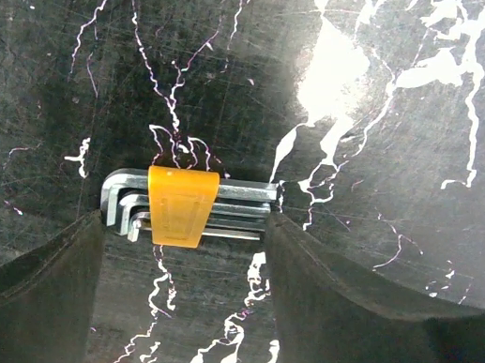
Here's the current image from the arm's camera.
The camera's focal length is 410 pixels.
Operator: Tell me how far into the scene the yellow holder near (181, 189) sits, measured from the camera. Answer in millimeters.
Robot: 136 millimeters
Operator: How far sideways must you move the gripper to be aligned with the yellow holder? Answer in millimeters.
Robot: right 5 millimeters
